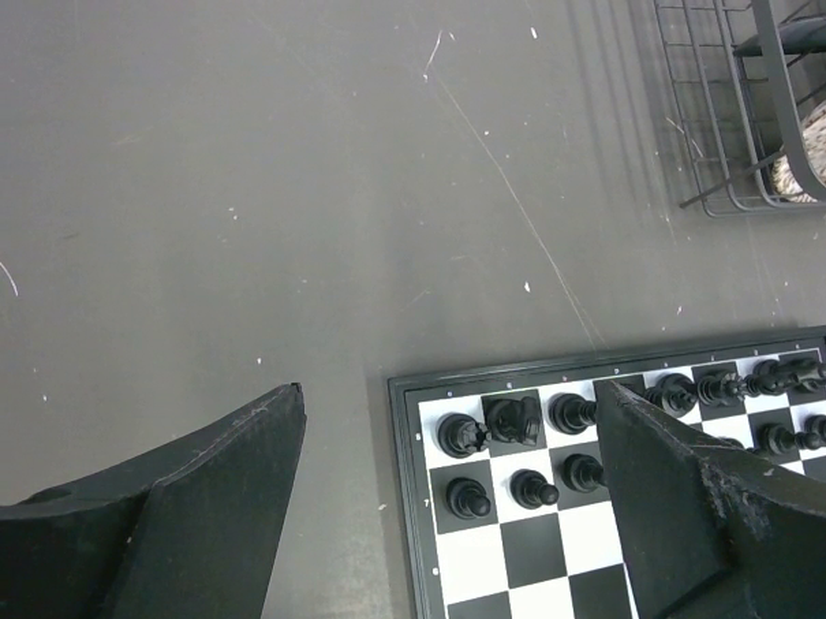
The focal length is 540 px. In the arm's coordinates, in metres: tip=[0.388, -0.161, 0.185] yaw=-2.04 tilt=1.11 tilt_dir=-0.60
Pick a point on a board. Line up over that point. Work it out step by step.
Board: pixel (511, 581)
Spot straight below the gripper: (376, 425)
Error right in the picture ≈ 0.073 m
Error up in the picture ≈ -0.084 m
Picture right, in the arm's axes = (cos(yaw), sin(yaw)) = (cos(-2.04), sin(-2.04)) = (-0.452, -0.892)
Picture up, in the arm's axes = (-sin(yaw), cos(yaw)) = (0.892, -0.452)
Move = error right × picture right + error up × picture up = 0.073 × (-0.452, -0.892) + (-0.084) × (0.892, -0.452) = (-0.108, -0.027) m
Target = tip + move = (0.388, -0.161) + (-0.108, -0.027) = (0.280, -0.188) m
Distance to move = √((-0.108)² + (-0.027)²) = 0.111 m
Lined up before the move (within 0.02 m)? 0.111 ≥ 0.02, so no
